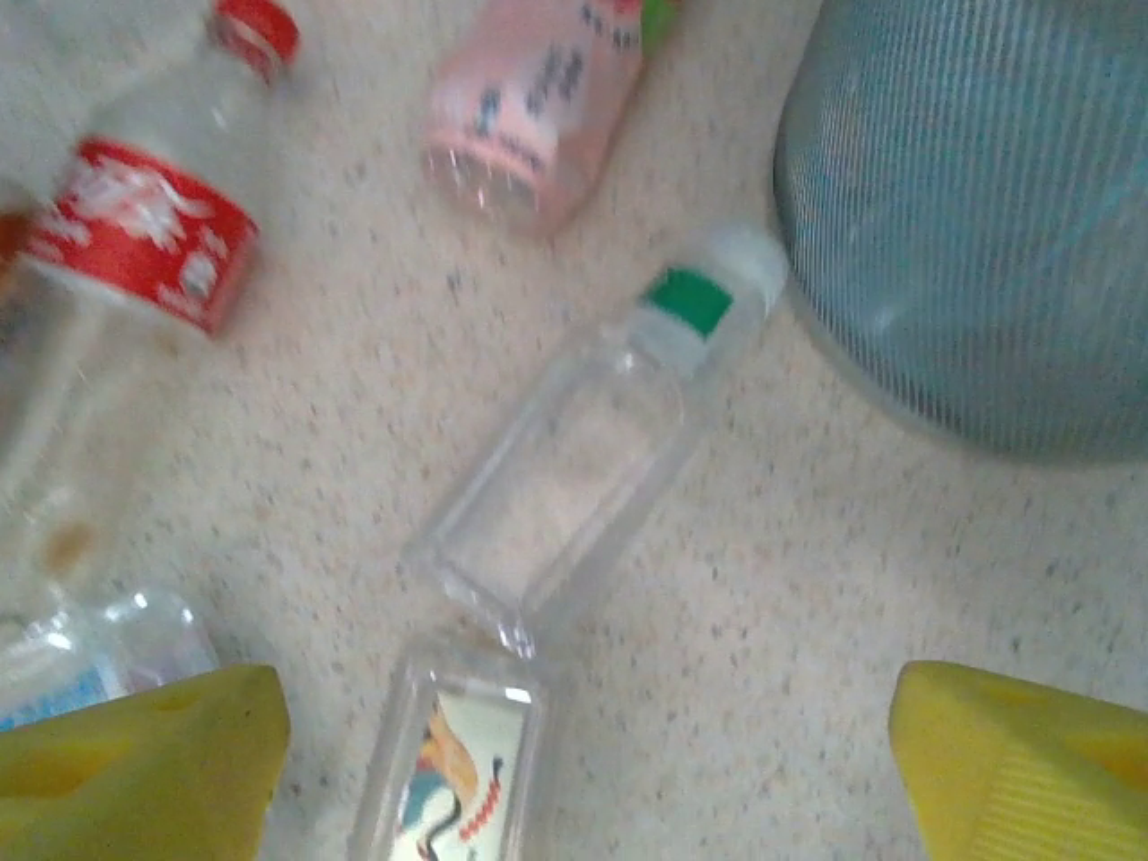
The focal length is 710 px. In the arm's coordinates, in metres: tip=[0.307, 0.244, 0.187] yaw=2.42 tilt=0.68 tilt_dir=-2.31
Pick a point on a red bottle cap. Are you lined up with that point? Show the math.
Red bottle cap: pixel (280, 34)
Going straight down, the gripper lands at: (582, 633)
Error right in the picture: about -0.112 m
Error up in the picture: about 0.221 m
Picture right, in the arm's axes = (cos(yaw), sin(yaw)) = (cos(2.42), sin(2.42)) = (-0.751, 0.661)
Picture up, in the arm's axes = (-sin(yaw), cos(yaw)) = (-0.661, -0.751)
Move = error right * picture right + error up * picture up = -0.112 * (-0.751, 0.661) + 0.221 * (-0.661, -0.751) = (-0.062, -0.240) m
Target = tip + move = (0.307, 0.244) + (-0.062, -0.240) = (0.245, 0.004) m
Length of the move = sqrt((-0.062)^2 + (-0.240)^2) = 0.248 m
Lined up (within 0.02 m)? 0.248 >= 0.02, so no
